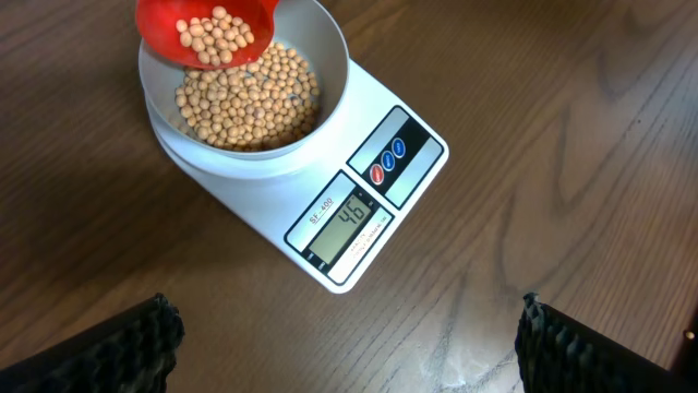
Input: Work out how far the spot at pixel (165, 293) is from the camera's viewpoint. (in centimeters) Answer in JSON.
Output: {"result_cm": 24.7}
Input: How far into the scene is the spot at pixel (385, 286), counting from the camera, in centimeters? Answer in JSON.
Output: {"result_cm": 27.5}
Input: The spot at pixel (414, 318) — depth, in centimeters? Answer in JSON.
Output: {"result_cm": 27.3}
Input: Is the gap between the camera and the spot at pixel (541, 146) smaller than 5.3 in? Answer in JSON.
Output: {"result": false}
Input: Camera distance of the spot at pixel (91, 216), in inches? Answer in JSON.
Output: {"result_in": 9.9}
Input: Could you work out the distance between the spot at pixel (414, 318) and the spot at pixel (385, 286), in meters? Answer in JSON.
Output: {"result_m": 0.033}
